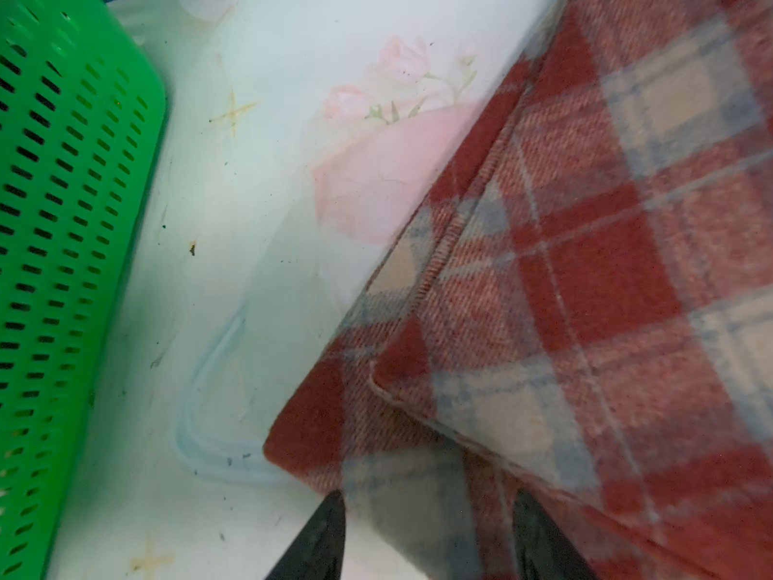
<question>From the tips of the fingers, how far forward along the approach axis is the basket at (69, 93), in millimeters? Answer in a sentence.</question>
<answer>The forward distance from the fingertips along the gripper's pointing direction to the basket at (69, 93) is 114 mm.</answer>
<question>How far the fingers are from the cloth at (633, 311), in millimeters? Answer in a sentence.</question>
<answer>The straight-line distance between the gripper tips and the cloth at (633, 311) is 90 mm.</answer>
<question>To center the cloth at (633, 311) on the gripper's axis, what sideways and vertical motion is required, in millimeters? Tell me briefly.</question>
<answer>Move 72 mm right and 39 mm up.</answer>
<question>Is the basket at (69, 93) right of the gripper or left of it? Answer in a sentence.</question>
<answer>Relative to the end effector, the basket at (69, 93) falls on the left.</answer>
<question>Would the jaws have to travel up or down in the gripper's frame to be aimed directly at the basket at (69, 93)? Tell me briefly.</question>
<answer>It's up.</answer>
